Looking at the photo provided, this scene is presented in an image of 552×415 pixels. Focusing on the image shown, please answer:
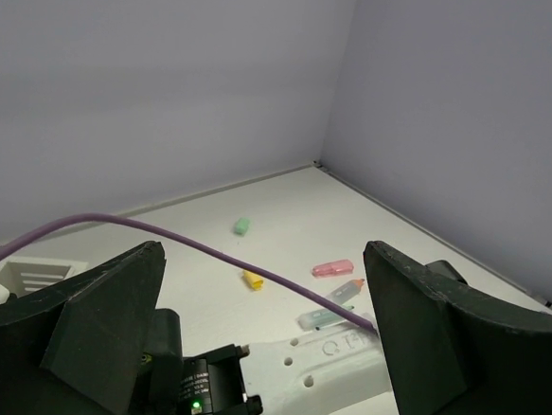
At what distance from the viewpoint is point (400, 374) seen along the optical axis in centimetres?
10.8

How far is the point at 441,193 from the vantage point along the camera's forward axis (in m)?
0.90

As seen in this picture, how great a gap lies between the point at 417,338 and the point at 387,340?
0.03 meters

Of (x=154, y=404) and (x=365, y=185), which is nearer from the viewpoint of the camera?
(x=154, y=404)

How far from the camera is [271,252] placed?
73.9 cm

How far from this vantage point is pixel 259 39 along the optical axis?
816 millimetres

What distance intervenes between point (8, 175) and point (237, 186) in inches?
19.14

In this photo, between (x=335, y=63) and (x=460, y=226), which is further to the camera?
(x=335, y=63)

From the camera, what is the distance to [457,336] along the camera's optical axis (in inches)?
2.87

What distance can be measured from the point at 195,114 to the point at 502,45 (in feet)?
2.10

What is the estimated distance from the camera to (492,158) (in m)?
0.79

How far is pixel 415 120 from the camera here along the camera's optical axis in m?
0.91

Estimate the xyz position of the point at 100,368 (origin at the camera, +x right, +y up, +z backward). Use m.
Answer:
(-0.047, -0.043, -0.098)

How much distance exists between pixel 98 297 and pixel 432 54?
0.92 meters

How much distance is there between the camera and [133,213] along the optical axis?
0.79m

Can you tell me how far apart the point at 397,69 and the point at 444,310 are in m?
0.94

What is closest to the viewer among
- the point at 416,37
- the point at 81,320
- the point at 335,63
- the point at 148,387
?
the point at 81,320

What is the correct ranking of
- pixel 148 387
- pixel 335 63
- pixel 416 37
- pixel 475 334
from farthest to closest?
1. pixel 335 63
2. pixel 416 37
3. pixel 148 387
4. pixel 475 334

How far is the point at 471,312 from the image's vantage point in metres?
0.07

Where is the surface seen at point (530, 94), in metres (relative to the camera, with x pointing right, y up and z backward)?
(0.495, 0.220, -0.711)

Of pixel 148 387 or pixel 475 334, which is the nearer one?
pixel 475 334

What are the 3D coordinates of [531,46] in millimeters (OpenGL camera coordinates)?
(482, 303, -689)

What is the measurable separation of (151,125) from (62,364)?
2.384 ft
